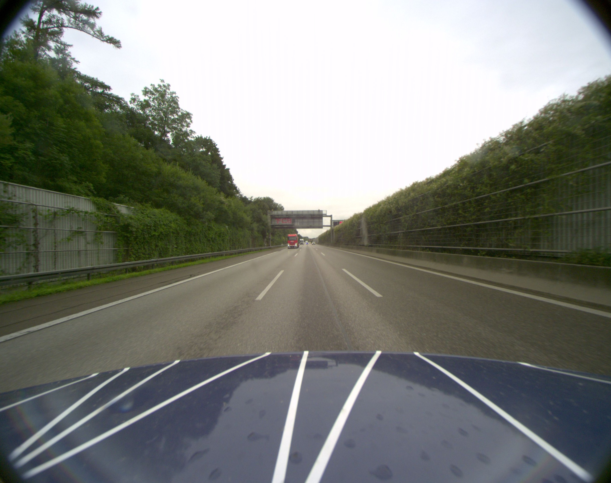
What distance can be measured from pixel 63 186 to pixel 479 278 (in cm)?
1864

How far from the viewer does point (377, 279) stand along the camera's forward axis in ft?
29.1

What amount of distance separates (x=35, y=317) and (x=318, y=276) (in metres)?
8.86

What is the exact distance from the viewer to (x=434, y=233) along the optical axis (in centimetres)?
1191

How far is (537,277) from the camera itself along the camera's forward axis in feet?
18.6

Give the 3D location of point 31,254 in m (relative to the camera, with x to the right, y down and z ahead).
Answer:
(-11.49, 0.46, 8.95)

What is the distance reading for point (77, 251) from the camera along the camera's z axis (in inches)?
437

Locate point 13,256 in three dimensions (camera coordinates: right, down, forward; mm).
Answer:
(-11488, 504, 8393)

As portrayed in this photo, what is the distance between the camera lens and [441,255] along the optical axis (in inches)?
399

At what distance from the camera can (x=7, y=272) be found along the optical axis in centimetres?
848

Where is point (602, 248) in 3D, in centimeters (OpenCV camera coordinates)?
(701, 11, 508)

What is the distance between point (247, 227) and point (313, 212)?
868 inches

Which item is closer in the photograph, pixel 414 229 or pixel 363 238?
pixel 414 229

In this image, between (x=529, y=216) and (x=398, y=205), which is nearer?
(x=529, y=216)

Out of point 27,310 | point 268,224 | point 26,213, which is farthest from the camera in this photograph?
point 268,224

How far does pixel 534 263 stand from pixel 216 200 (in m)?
27.1

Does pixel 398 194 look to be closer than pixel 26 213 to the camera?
No

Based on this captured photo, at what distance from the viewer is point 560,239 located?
596 centimetres

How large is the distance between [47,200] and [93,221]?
223cm

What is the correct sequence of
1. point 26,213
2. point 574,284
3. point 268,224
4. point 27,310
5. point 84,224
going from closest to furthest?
1. point 574,284
2. point 27,310
3. point 26,213
4. point 84,224
5. point 268,224

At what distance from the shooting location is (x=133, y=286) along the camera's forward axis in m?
9.17

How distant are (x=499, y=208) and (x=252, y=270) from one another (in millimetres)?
11988

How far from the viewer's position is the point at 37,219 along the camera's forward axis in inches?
367
